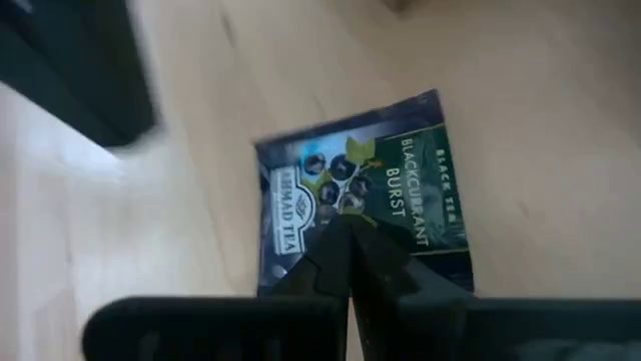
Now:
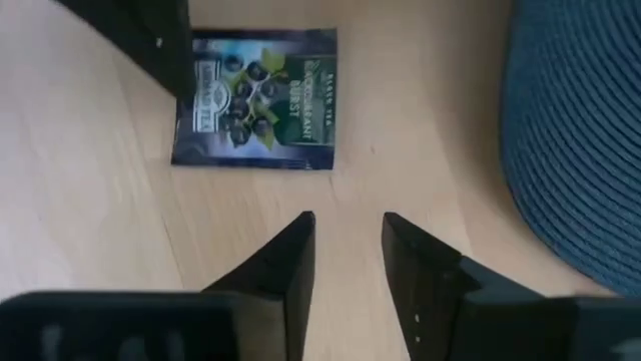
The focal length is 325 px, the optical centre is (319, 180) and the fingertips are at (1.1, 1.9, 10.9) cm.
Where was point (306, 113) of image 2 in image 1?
[415, 209]
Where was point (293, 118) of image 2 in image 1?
[399, 220]
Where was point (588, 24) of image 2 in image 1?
out of view
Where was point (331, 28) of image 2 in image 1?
[428, 92]
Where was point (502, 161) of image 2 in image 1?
out of view
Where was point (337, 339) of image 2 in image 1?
out of view
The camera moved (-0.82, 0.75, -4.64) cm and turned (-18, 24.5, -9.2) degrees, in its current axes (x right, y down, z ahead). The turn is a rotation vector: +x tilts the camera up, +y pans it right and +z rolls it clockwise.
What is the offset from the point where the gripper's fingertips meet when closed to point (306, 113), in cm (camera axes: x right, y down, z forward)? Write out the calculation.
Same point in image 1: (415, 209)
Lens distortion: small
Corrected for the turn = (415, 209) rotated by (18, -24.5, 9.2) degrees = (276, 109)
Disparity in x = 276 - 306 = -30 px
Pixels from centre = 276 - 319 = -43 px
Depth = (focal length * move right - pixels from centre * move ahead) / disparity = (325 * (-0.82) - (-43) * (-4.64)) / (-30) = (-266.5 - 199.52) / (-30) = -466.02 / (-30) = 15.5 cm
Right of the camera = (x - centre x) * depth / focal length = (306 - 319) * 15.5 / 325 = -0.6 cm
Down from the camera = (y - centre y) * depth / focal length = (113 - 180) * 15.5 / 325 = -3.2 cm
From the fingertips = (right, down, depth) - fingertips = (-0.6, -3.2, 15.5) - (1.1, 1.9, 10.9) = (-1.7, -5.1, 4.6) cm
Between the fingers? no
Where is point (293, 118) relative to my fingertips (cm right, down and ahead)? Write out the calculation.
Same point in image 1: (399, 220)
Lens distortion: small
Corrected for the turn = (399, 220) rotated by (18, -24.5, 9.2) degrees = (258, 117)
Disparity in x = 258 - 293 = -35 px
Pixels from centre = 258 - 319 = -61 px
Depth = (focal length * move right - pixels from centre * move ahead) / disparity = (325 * (-0.82) - (-61) * (-4.64)) / (-35) = (-266.5 - 283.04) / (-35) = -549.54 / (-35) = 15.7 cm
Right of the camera = (x - centre x) * depth / focal length = (293 - 319) * 15.7 / 325 = -1.3 cm
Down from the camera = (y - centre y) * depth / focal length = (118 - 180) * 15.7 / 325 = -3.0 cm
From the fingertips = (right, down, depth) - fingertips = (-1.3, -3.0, 15.7) - (1.1, 1.9, 10.9) = (-2.4, -4.9, 4.8) cm
Between the fingers? no
